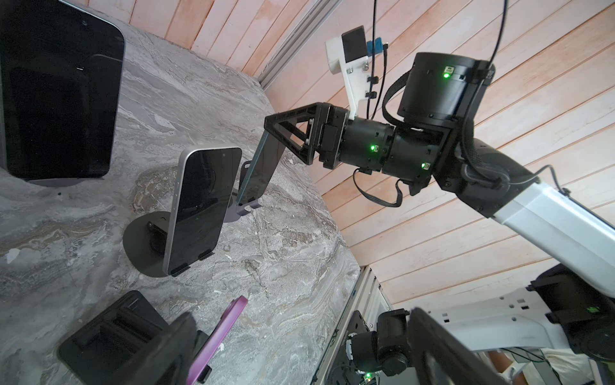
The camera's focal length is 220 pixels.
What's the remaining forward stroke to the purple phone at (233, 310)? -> 4.4 cm.
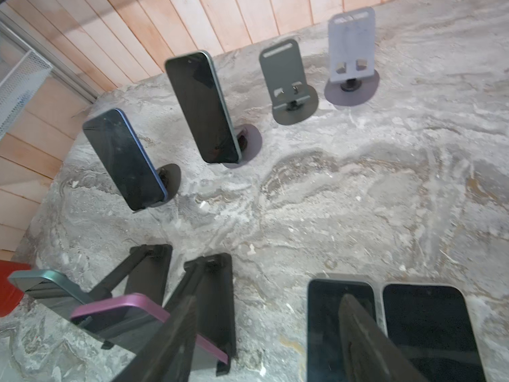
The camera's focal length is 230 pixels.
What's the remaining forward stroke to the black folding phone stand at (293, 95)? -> 30.0 cm.
